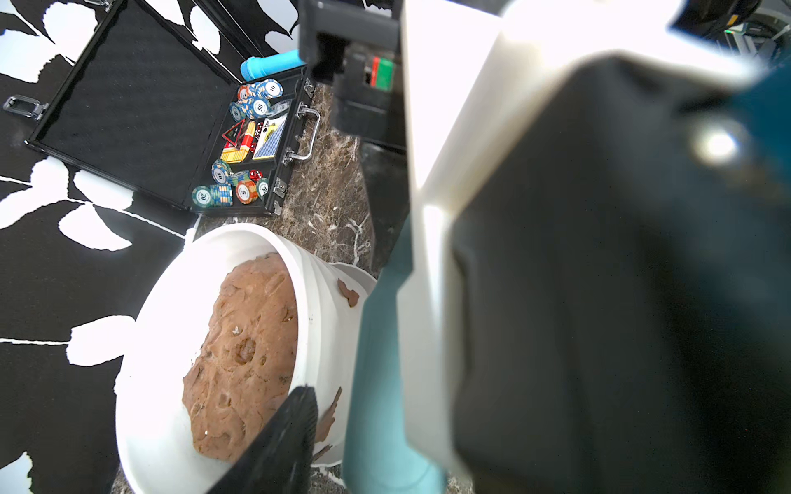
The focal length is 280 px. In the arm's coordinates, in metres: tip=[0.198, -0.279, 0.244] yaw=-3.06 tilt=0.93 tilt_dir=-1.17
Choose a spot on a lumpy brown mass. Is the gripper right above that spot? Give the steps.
Lumpy brown mass: pixel (237, 381)
Going straight down, the gripper lands at: (452, 380)
Gap right in the picture ≈ -0.199 m
Gap up in the picture ≈ -0.003 m
Picture right, in the arm's axes = (cos(yaw), sin(yaw)) = (cos(-3.06), sin(-3.06)) = (-0.997, -0.082)
Picture up, in the arm's axes = (-sin(yaw), cos(yaw)) = (0.082, -0.997)
Move = gap right × picture right + gap up × picture up = -0.199 × (-0.997, -0.082) + (-0.003) × (0.082, -0.997) = (0.198, 0.019) m
Target = tip + move = (0.198, -0.279) + (0.198, 0.019) = (0.396, -0.260) m
Length of the move = √(0.198² + 0.019²) = 0.199 m
Lined up (within 0.02 m)? 0.199 ≥ 0.02, so no
